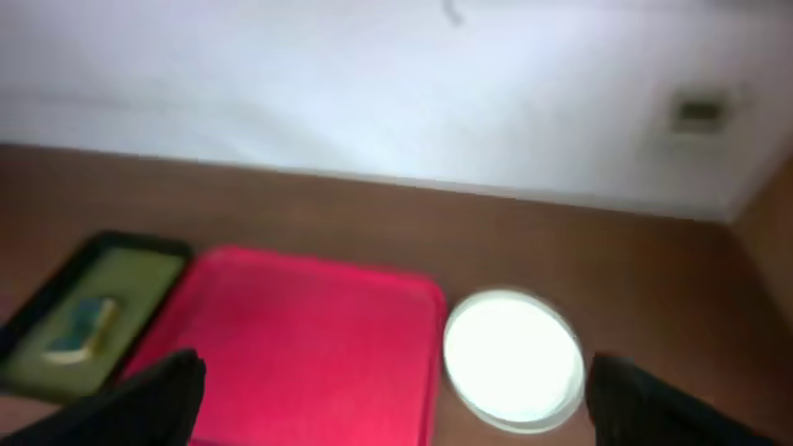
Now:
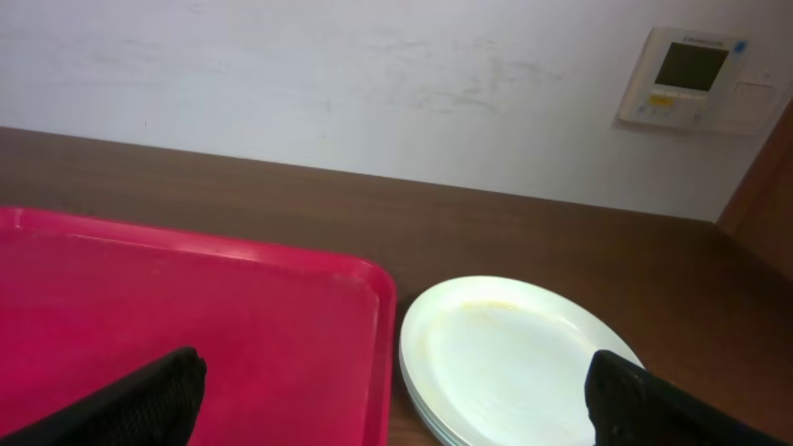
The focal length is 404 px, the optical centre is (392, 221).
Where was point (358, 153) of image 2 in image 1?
[424, 171]
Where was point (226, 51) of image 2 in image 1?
[325, 109]
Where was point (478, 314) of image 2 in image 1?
[494, 321]
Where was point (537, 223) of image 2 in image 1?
[559, 231]
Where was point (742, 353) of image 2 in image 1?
[674, 351]
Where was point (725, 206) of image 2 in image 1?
[740, 208]
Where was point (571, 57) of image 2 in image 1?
[597, 105]
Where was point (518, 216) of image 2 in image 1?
[545, 224]
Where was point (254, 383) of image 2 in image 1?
[368, 362]
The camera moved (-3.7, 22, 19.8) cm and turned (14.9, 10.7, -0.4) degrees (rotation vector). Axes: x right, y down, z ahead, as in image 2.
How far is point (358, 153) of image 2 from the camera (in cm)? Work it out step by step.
In image 1: (424, 171)
Lens distortion: small
With the camera's turn undone = (424, 171) rotated by (-14.9, -10.7, 0.4) degrees = (348, 277)
Parallax in y = 277 - 153 = 124 px
Pixels from centre = 277 - 221 = 56 px
Depth = (focal length * move down - pixels from centre * move ahead) / parallax = (404 * 22 - 56 * 19.8) / 124 = (8888 - 1108.8) / 124 = 7779.2 / 124 = 62.7 cm
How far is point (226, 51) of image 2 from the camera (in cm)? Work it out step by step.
In image 1: (325, 109)
Lens distortion: small
With the camera's turn undone = (325, 109) rotated by (-14.9, -10.7, 0.4) degrees = (248, 214)
Parallax in y = 214 - 51 = 163 px
Pixels from centre = 214 - 221 = -7 px
Depth = (focal length * move down - pixels from centre * move ahead) / parallax = (404 * 22 - (-7) * 19.8) / 163 = (8888 - (-138.6)) / 163 = 9026.6 / 163 = 55.4 cm
